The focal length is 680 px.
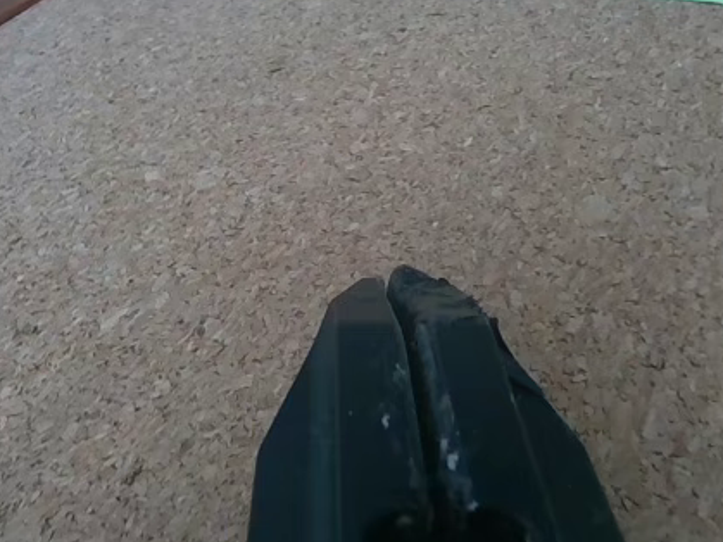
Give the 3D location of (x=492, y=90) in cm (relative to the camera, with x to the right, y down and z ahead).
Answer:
(2.7, -3.8, 14.0)

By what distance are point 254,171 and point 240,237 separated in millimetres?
18

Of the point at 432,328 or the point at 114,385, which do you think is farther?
the point at 114,385

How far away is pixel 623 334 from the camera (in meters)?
0.10

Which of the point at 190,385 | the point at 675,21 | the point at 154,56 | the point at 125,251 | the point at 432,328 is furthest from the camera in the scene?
the point at 154,56

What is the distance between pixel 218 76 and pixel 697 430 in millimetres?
123

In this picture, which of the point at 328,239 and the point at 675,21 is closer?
the point at 328,239

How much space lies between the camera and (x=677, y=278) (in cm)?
10.6

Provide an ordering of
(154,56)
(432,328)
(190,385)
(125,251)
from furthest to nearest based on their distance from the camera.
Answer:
(154,56)
(125,251)
(190,385)
(432,328)

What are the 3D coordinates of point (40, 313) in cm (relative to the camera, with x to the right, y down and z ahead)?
(-5.8, 0.8, 12.0)

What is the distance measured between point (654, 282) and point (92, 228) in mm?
103

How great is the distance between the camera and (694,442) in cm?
9.1

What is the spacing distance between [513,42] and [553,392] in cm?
8.7

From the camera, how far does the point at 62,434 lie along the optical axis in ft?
0.34

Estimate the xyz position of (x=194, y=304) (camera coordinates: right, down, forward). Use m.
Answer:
(-0.029, 0.006, 0.116)

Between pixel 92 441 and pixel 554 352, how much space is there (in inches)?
2.81

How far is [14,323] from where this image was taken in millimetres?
119

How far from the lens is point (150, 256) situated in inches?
4.91

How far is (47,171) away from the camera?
145mm

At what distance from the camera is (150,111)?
0.503 feet

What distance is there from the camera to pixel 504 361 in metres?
0.08

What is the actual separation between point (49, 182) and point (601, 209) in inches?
4.44
